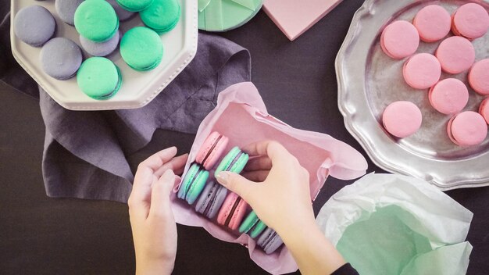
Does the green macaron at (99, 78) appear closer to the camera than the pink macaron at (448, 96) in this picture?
Yes
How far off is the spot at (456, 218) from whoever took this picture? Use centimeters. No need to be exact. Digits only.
67
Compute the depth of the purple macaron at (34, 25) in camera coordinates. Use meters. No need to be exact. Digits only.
0.58
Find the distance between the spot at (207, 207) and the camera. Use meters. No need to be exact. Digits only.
0.66
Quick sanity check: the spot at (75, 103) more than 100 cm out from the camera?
No
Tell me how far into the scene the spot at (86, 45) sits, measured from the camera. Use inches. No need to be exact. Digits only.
23
